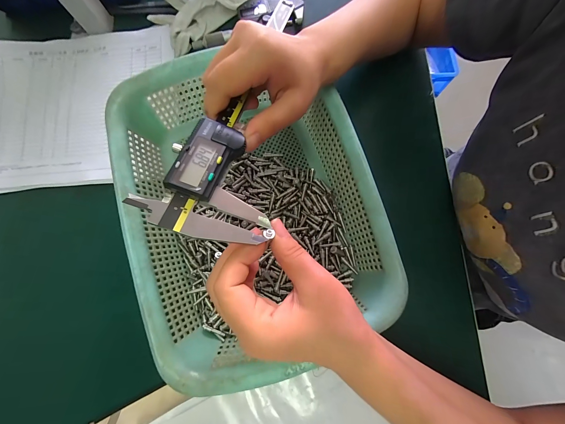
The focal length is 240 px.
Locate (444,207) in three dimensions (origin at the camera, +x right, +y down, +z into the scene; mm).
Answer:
(225, -6, 338)

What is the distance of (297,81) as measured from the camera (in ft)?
0.61

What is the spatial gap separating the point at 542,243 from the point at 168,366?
0.31m

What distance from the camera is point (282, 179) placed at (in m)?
0.29

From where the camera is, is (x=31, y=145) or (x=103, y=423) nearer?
(x=103, y=423)

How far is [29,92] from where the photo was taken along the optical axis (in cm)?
32.6

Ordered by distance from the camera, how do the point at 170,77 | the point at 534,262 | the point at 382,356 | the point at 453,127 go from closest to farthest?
the point at 382,356 < the point at 534,262 < the point at 170,77 < the point at 453,127

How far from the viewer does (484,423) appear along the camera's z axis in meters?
0.18

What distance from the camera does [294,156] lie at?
1.002 ft

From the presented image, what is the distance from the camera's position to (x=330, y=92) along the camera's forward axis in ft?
0.80

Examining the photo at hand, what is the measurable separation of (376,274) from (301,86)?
176 mm

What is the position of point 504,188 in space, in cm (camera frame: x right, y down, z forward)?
(19.1, -2.0, 21.1)

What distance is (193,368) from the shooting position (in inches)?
8.15

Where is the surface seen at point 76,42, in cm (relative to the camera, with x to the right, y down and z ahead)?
(-28.6, -23.6, 34.0)

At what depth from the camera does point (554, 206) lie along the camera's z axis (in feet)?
0.59

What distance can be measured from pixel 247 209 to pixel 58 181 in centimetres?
29.8

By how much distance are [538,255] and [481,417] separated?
0.13m

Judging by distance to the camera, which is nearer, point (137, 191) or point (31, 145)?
point (137, 191)

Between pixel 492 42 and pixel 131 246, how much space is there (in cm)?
36.2

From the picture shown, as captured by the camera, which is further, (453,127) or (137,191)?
(453,127)

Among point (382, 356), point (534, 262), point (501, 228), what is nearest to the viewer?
point (382, 356)

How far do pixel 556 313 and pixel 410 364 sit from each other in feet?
0.41

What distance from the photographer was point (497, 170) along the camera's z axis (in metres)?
0.21
